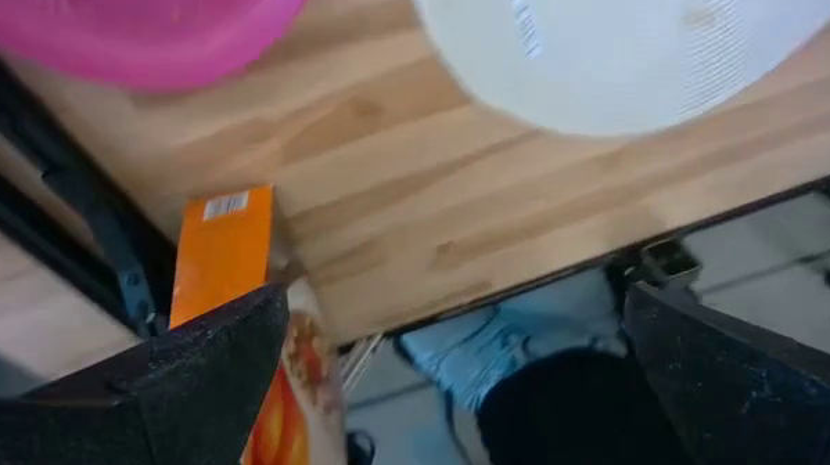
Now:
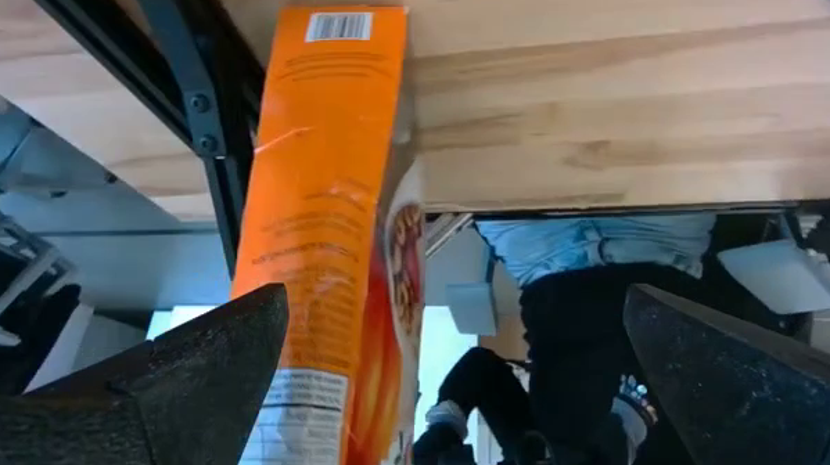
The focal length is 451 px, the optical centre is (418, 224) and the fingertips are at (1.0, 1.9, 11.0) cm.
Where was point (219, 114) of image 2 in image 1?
[148, 283]
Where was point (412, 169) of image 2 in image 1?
[297, 285]
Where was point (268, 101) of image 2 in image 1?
[180, 266]
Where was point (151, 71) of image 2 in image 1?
[88, 268]
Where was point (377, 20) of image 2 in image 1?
[252, 194]
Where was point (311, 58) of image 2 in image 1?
[207, 230]
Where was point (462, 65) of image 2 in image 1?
[322, 213]
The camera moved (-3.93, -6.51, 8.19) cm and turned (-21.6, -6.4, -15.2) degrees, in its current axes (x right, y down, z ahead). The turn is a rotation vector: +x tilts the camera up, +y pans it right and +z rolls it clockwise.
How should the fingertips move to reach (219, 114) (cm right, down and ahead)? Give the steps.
In image 1: (148, 283)
Lens distortion: small
With the camera's turn undone = (148, 283) rotated by (21.6, 6.4, 15.2) degrees = (217, 47)
Disparity in y = 47 - 114 = -67 px
Pixels from centre = 47 - 224 = -177 px
Depth = (focal length × move down - pixels from centre × move ahead) / disparity = (451 × (-6.51) - (-177) × 8.19) / (-67) = (-2936.01 - (-1449.63)) / (-67) = -1486.38 / (-67) = 22.2 cm
Right of the camera = (x - centre x) × depth / focal length = (219 - 418) × 22.2 / 451 = -9.8 cm
Down from the camera = (y - centre y) × depth / focal length = (114 - 224) × 22.2 / 451 = -5.4 cm
From the fingertips = (right, down, depth) - fingertips = (-9.8, -5.4, 22.2) - (1.0, 1.9, 11.0) = (-10.8, -7.3, 11.2) cm
Is that point where the fingertips would close? no
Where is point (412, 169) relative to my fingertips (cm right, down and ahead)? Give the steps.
In image 1: (297, 285)
Lens distortion: small
With the camera's turn undone = (297, 285) rotated by (21.6, 6.4, 15.2) degrees = (358, 87)
Disparity in y = 87 - 169 = -82 px
Pixels from centre = 87 - 224 = -137 px
Depth = (focal length × move down - pixels from centre × move ahead) / disparity = (451 × (-6.51) - (-137) × 8.19) / (-82) = (-2936.01 - (-1122.03)) / (-82) = -1813.98 / (-82) = 22.1 cm
Right of the camera = (x - centre x) × depth / focal length = (412 - 418) × 22.1 / 451 = -0.3 cm
Down from the camera = (y - centre y) × depth / focal length = (169 - 224) × 22.1 / 451 = -2.7 cm
From the fingertips = (right, down, depth) - fingertips = (-0.3, -2.7, 22.1) - (1.0, 1.9, 11.0) = (-1.3, -4.6, 11.1) cm
Is that point where the fingertips would close? no
